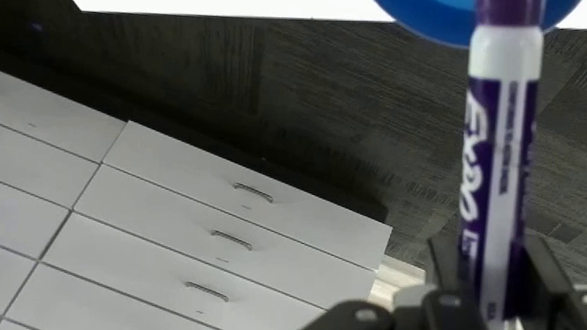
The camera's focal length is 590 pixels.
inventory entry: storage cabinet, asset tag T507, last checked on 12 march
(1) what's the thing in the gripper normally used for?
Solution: writing on whiteboards
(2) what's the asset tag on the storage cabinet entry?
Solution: the asset tag is T507.
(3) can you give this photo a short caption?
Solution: a robot gripper holds up an expo marker in front of white drawers and a dark floor.
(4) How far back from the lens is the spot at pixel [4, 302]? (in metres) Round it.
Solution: 1.4m.
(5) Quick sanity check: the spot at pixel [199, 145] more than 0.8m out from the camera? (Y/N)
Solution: Y.
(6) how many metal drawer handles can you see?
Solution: there are three metal drawer handles.
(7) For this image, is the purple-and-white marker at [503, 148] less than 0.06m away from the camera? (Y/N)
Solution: N.
